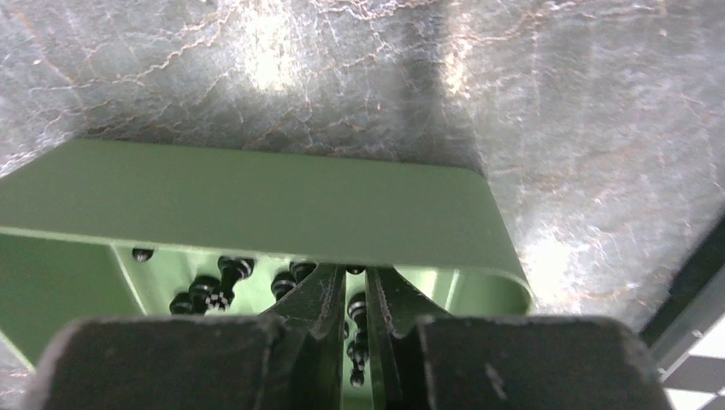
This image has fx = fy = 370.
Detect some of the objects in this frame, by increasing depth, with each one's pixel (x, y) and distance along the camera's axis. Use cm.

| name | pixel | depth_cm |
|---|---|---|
| black chess piece | [203, 285] | 18.9 |
| black chess piece | [182, 303] | 19.9 |

